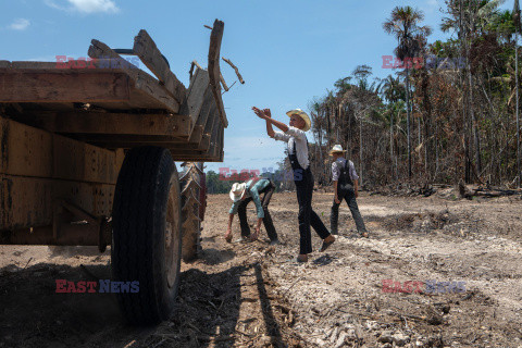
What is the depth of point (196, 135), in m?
3.332
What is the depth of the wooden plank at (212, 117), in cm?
411.1
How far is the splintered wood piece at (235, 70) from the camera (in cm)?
423.6
